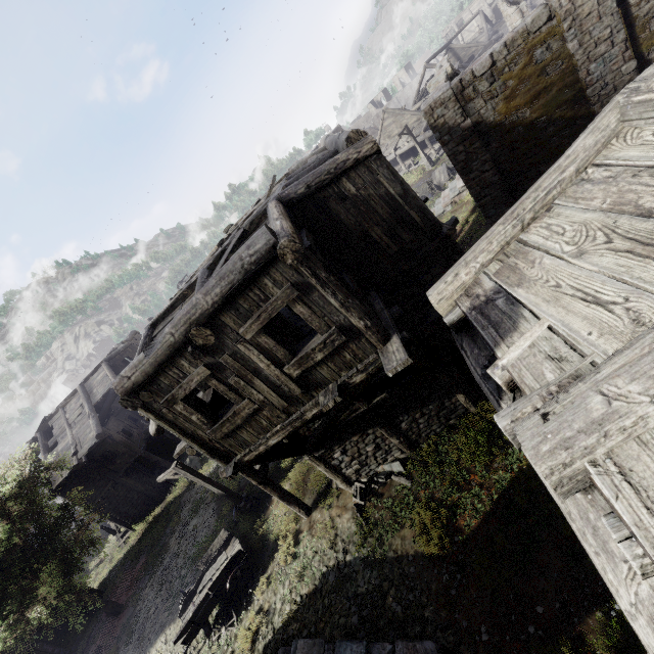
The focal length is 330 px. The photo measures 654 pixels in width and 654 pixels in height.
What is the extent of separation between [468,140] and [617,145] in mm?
12759

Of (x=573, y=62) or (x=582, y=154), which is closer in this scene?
(x=582, y=154)

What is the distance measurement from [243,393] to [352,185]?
500 centimetres

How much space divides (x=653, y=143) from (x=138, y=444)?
96.8 feet

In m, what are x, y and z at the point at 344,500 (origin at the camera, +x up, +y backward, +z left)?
(-6.02, -11.36, -0.62)

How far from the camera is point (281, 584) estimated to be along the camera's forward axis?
426 inches

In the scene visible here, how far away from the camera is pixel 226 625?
36.6 ft

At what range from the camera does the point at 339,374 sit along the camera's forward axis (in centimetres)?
652

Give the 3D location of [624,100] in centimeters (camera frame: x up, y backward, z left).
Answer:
(192, -278, -253)

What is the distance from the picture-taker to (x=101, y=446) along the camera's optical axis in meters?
23.1

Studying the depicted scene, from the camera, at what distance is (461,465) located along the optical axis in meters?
8.98

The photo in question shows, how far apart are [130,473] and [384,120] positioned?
1678 inches

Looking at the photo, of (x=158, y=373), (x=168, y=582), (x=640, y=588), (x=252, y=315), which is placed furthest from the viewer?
(x=168, y=582)

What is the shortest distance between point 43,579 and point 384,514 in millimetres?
13777

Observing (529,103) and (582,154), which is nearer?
(582,154)

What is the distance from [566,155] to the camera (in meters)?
3.08

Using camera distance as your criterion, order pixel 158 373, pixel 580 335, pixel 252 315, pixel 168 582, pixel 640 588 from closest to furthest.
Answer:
pixel 640 588 → pixel 580 335 → pixel 252 315 → pixel 158 373 → pixel 168 582

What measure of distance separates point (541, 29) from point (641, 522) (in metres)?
15.6

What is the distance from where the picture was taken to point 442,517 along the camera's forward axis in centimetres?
830

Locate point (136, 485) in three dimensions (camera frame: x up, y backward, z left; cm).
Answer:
(-1167, -2402, 1400)

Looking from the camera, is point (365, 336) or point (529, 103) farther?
point (529, 103)

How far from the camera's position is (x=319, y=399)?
6.56m

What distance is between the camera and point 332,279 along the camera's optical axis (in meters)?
5.70
